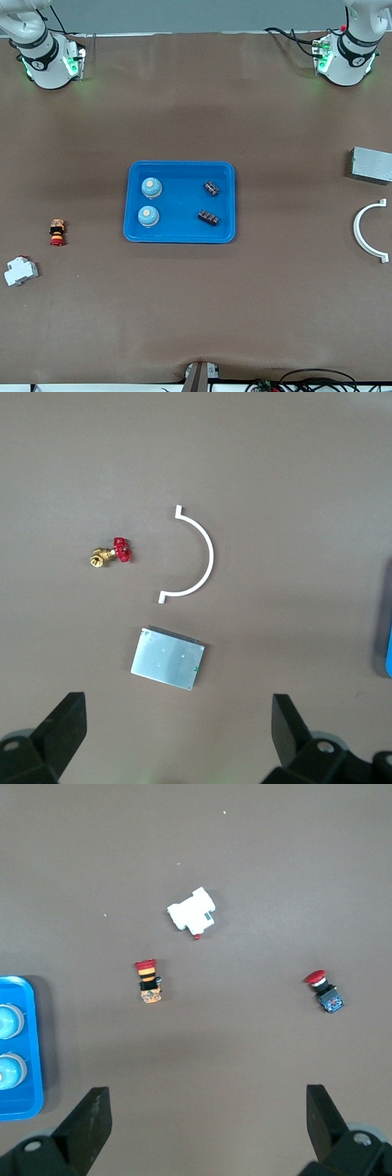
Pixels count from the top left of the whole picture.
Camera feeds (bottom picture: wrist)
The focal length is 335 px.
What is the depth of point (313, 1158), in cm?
66.0
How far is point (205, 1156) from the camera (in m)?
0.651
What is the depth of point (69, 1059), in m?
0.631
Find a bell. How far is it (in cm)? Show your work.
Pixel: (2, 1021)
Edge pixels: (3, 1003), (3, 1039)
Size in pixels = 1039 - 1003 = 36 px
True size: about 6.3 cm
Depth = focal length * true size / size in pixels = 335 * 6.3 / 36 = 58.6 cm
